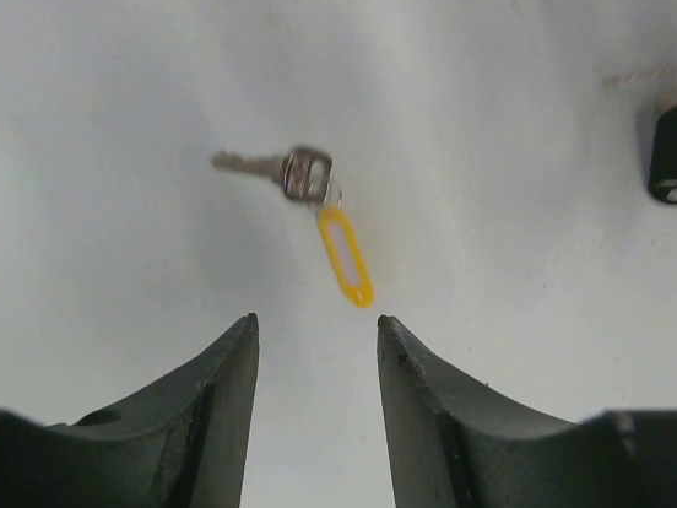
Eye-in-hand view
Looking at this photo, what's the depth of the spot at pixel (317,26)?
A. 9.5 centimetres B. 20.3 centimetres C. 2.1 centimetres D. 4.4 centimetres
B.
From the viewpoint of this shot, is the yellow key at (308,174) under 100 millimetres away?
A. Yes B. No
B.
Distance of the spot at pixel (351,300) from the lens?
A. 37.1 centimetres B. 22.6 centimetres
B.
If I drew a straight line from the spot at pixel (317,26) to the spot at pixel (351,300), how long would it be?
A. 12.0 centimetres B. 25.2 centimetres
A.
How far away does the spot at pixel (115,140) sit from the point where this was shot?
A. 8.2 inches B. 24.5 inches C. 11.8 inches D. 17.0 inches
A.
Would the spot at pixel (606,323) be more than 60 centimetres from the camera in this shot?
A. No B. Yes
A.
